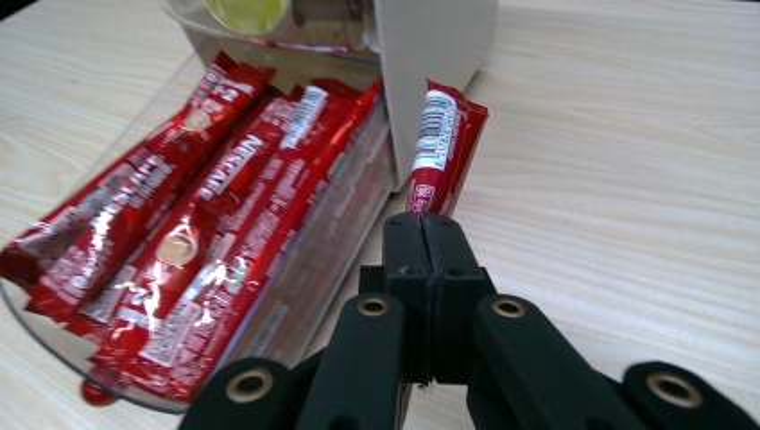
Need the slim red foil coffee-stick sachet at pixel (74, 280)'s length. 0.147 metres.
